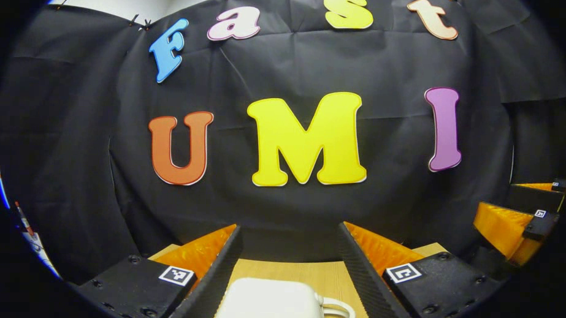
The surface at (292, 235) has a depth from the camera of 58.5 cm.
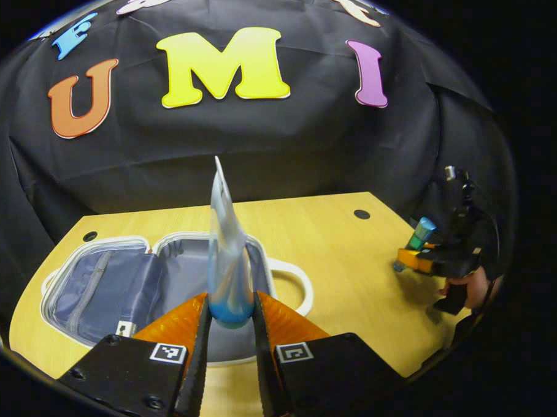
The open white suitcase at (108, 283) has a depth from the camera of 22.4 cm.
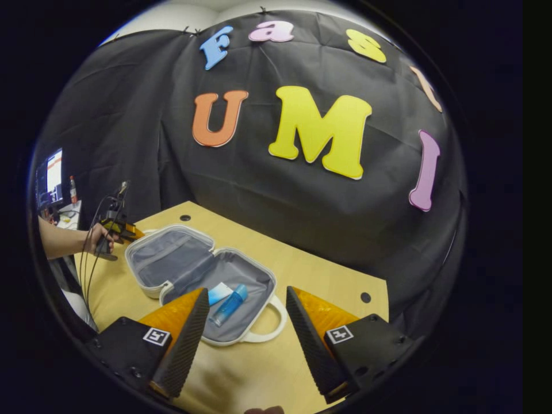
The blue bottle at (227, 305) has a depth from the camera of 36.9 cm.
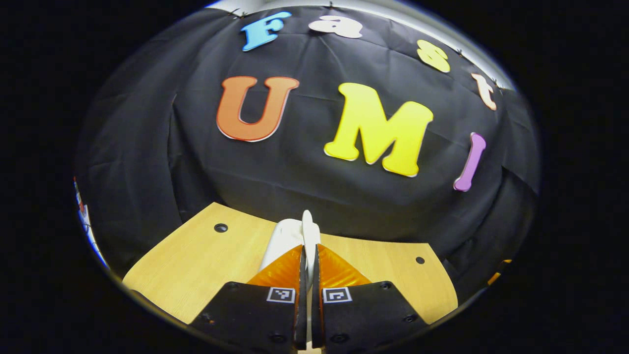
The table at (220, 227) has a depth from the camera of 48.4 cm.
